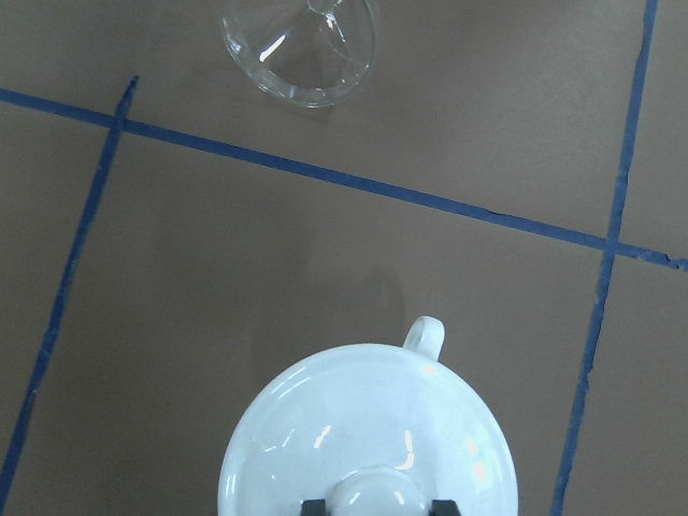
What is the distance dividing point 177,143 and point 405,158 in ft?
0.58

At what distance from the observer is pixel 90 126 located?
38.3 cm

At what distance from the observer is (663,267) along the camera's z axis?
399 millimetres

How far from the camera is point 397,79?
400mm

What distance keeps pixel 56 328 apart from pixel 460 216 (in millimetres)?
316

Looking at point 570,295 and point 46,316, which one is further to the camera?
point 570,295

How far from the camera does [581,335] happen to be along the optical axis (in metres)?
0.39

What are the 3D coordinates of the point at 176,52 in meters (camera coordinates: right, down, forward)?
(-0.132, -0.164, 0.392)

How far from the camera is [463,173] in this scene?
1.300ft

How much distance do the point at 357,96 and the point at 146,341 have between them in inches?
9.77

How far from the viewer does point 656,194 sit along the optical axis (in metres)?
0.40

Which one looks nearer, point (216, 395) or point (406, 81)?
point (216, 395)

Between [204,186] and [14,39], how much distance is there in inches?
7.46

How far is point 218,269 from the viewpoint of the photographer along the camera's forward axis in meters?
0.38

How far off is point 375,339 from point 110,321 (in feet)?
0.65

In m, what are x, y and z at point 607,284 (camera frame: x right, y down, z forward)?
(0.209, 0.019, 0.396)

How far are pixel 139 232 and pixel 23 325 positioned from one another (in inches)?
4.22

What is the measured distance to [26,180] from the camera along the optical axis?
0.38 meters

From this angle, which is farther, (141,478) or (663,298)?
(663,298)

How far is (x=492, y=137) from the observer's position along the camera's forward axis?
0.40 meters

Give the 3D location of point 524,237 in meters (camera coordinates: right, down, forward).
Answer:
(0.141, -0.019, 0.394)
